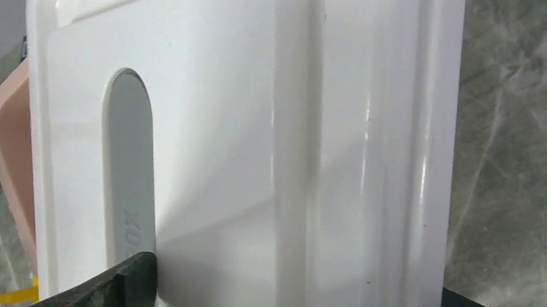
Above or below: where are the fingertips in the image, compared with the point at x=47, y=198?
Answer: below
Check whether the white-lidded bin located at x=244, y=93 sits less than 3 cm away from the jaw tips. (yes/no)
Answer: no
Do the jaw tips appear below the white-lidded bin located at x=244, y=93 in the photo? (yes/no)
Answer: yes
